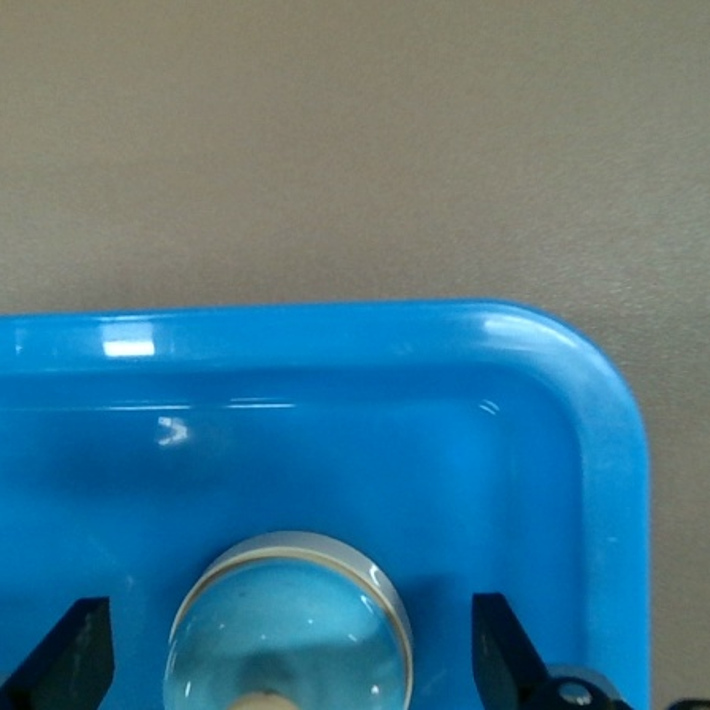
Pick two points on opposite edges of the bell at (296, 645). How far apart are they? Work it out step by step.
Real size ≈ 5.9 cm
Endpoints: (170, 645), (412, 645)
Size in pixels = 412 − 170 = 242 px
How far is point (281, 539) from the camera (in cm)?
16.3
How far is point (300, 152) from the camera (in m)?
0.167
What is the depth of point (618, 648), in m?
0.132
